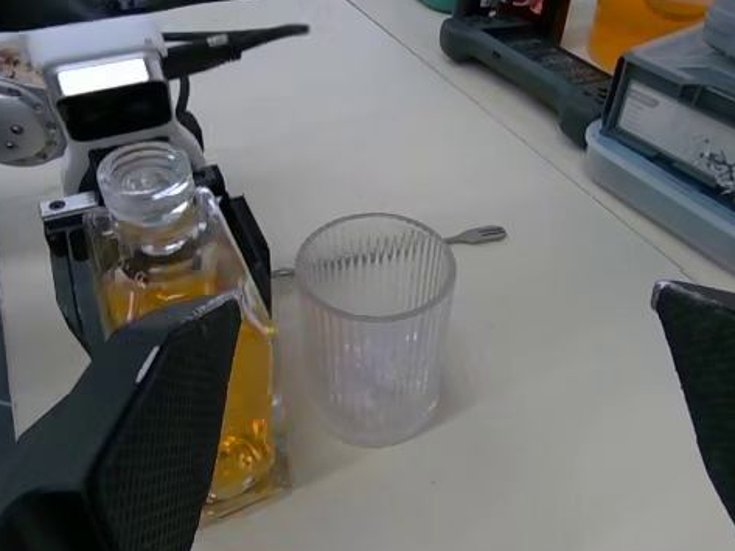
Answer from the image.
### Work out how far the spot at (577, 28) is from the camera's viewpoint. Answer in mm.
660 mm.

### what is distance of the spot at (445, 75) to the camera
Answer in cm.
58.2 cm.

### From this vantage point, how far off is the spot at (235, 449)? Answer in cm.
25.4 cm.

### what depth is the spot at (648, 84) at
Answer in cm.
41.2 cm.

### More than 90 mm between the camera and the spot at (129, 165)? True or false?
True.

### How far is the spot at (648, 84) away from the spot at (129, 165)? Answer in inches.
14.1 in.

